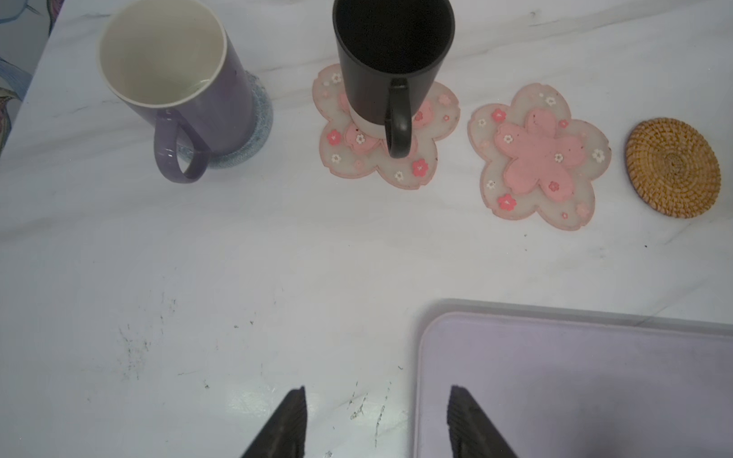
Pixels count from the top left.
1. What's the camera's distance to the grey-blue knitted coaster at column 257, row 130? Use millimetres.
302 millimetres
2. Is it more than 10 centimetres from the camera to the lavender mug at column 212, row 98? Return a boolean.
true
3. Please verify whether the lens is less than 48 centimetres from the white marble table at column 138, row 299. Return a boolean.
true
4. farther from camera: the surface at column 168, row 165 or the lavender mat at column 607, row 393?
the lavender mat at column 607, row 393
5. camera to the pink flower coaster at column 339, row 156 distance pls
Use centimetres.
30.3 centimetres
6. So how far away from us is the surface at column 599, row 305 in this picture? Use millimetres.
279 millimetres
